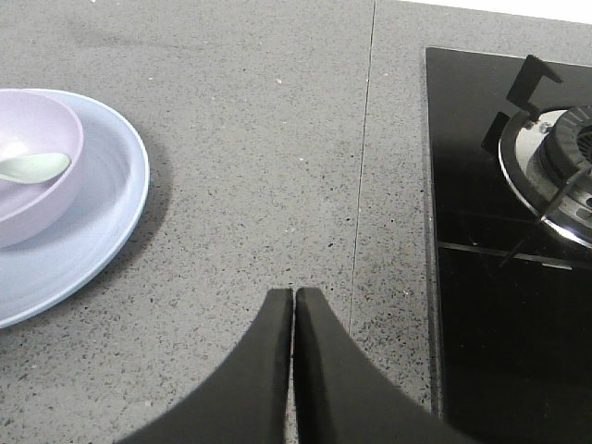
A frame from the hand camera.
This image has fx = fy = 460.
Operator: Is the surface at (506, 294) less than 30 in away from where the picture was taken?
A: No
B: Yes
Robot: B
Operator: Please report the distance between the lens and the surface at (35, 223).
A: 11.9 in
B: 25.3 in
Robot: A
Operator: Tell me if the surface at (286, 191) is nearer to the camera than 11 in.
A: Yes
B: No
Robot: B
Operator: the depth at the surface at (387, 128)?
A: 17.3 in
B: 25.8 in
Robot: A
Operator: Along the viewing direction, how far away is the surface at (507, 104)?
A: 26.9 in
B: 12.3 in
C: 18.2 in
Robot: C
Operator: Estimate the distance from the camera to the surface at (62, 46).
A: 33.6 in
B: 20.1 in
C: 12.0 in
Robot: B
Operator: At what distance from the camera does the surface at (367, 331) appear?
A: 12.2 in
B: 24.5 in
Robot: A
